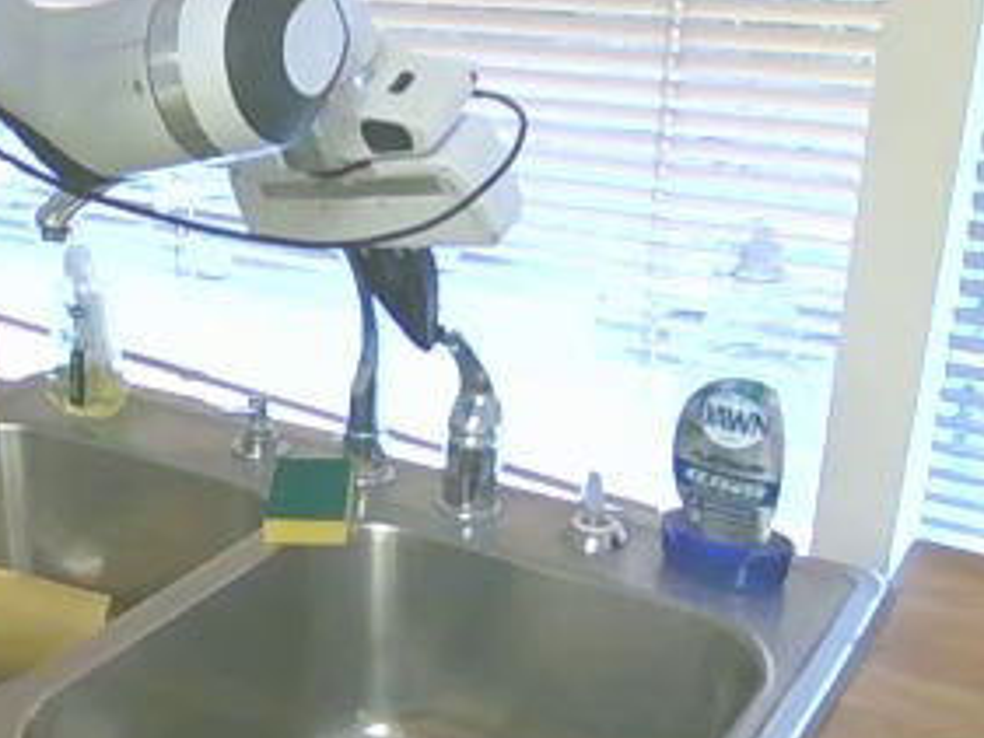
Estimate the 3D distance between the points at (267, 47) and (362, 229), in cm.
20.9
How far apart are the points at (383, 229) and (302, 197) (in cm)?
5.9
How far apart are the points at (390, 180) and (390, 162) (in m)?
0.030
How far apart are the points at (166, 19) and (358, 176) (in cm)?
18.8
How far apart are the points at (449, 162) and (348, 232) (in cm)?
11.6
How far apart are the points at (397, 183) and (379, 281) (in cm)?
9.7
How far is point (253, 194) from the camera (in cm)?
90.8
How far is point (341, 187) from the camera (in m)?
0.863
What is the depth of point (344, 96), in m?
0.789
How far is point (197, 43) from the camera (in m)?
0.685
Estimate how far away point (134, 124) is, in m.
0.720
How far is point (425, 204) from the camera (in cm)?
83.2
